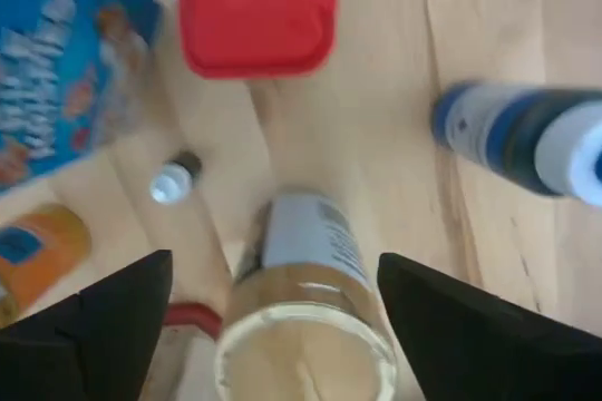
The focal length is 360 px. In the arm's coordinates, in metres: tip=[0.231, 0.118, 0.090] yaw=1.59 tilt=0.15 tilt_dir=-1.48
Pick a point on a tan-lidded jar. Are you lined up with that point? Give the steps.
Tan-lidded jar: pixel (307, 301)
Where the gripper would land: (294, 170)
Offset right in the picture ≈ 0.008 m
Offset up in the picture ≈ -0.009 m
Picture right, in the arm's axes = (cos(yaw), sin(yaw)) = (cos(1.59), sin(1.59)) = (-0.019, 1.000)
Picture up, in the arm's axes = (-sin(yaw), cos(yaw)) = (-1.000, -0.019)
Move = offset right × picture right + offset up × picture up = 0.008 × (-0.019, 1.000) + (-0.009) × (-1.000, -0.019) = (0.009, 0.008) m
New position = tip + move = (0.231, 0.118) + (0.009, 0.008) = (0.240, 0.126) m
Length of the move = √(0.009² + 0.008²) = 0.012 m
Lined up (within 0.02 m)? 0.012 < 0.02, so yes
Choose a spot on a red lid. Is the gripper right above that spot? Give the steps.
Red lid: pixel (256, 32)
Where the gripper would land: (294, 170)
Offset right in the picture ≈ -0.011 m
Offset up in the picture ≈ 0.065 m
Picture right, in the arm's axes = (cos(yaw), sin(yaw)) = (cos(1.59), sin(1.59)) = (-0.019, 1.000)
Picture up, in the arm's axes = (-sin(yaw), cos(yaw)) = (-1.000, -0.019)
Move = offset right × picture right + offset up × picture up = -0.011 × (-0.019, 1.000) + 0.065 × (-1.000, -0.019) = (-0.065, -0.012) m
New position = tip + move = (0.231, 0.118) + (-0.065, -0.012) = (0.166, 0.106) m
Length of the move = √((-0.065)² + (-0.012)²) = 0.066 m
Lined up (within 0.02 m)? 0.066 ≥ 0.02, so no
